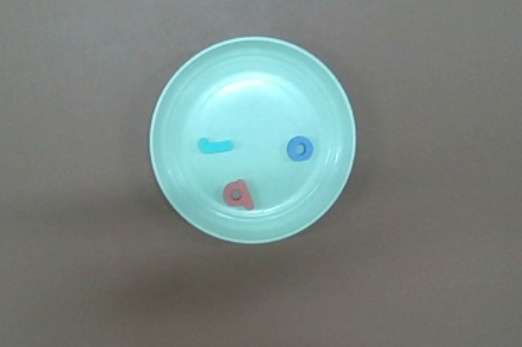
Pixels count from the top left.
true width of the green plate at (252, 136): 0.197 metres
